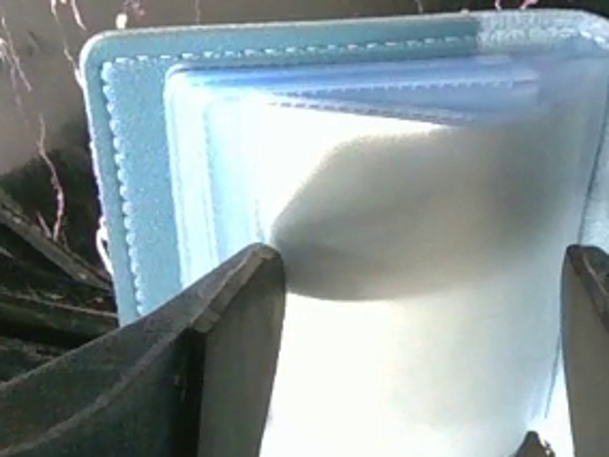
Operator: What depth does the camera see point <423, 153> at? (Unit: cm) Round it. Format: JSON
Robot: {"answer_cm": 13}
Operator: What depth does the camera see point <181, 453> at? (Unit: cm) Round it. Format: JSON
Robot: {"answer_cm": 10}
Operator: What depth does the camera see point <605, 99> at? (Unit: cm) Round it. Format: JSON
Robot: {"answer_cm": 14}
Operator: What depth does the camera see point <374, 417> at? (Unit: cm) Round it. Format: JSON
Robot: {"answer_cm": 17}
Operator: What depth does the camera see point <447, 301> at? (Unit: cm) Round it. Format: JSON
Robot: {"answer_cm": 15}
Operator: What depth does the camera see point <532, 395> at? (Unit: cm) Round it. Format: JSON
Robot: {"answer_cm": 18}
